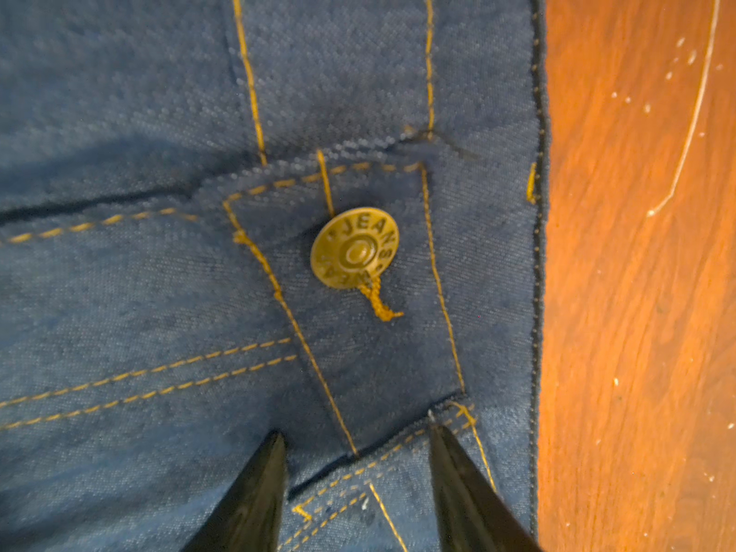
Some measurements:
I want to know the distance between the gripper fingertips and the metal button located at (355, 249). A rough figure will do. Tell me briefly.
Straight-line range from the fingertips to the metal button located at (355, 249): 0.06 m.

